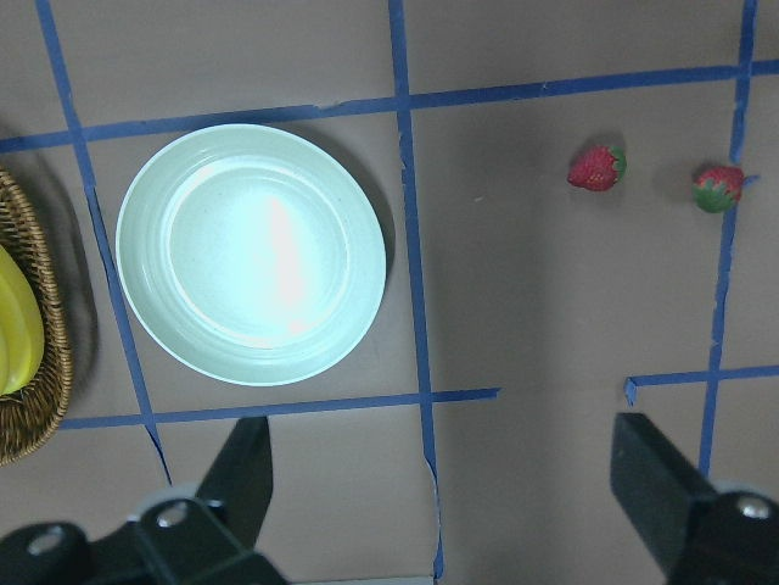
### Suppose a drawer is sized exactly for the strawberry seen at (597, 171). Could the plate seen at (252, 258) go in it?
no

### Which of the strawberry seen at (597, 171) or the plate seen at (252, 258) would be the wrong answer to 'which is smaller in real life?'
the plate

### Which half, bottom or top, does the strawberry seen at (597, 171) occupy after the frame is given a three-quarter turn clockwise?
top

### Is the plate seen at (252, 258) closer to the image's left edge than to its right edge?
yes

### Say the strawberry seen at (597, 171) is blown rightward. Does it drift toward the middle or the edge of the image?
the edge

